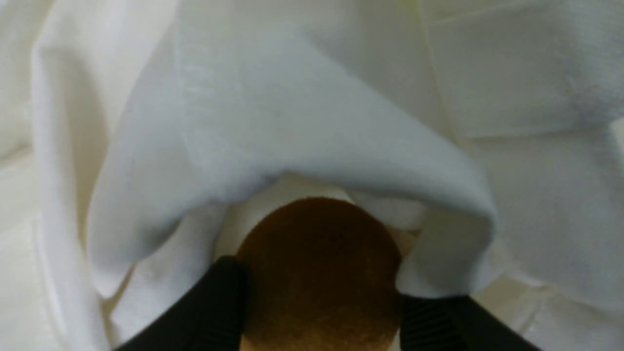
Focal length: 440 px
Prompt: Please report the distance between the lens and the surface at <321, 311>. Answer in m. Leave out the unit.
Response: 0.100

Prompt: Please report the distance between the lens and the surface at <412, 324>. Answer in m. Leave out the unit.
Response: 0.105

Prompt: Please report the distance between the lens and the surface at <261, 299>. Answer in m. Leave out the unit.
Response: 0.102

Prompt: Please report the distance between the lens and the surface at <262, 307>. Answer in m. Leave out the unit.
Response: 0.102

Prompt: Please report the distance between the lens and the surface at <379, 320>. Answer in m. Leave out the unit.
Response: 0.099

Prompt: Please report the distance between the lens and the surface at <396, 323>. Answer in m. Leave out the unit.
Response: 0.101

